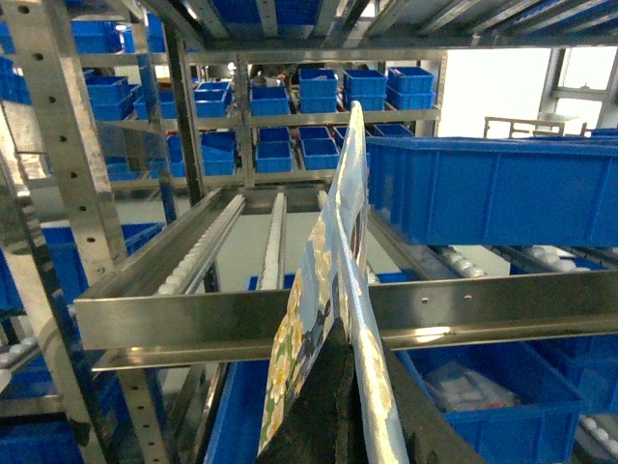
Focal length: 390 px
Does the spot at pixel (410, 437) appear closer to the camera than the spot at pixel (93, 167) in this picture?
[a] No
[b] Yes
[b]
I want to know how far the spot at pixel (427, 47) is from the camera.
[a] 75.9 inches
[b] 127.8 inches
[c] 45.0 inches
[c]
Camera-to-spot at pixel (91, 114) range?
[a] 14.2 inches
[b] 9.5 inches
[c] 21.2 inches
[c]
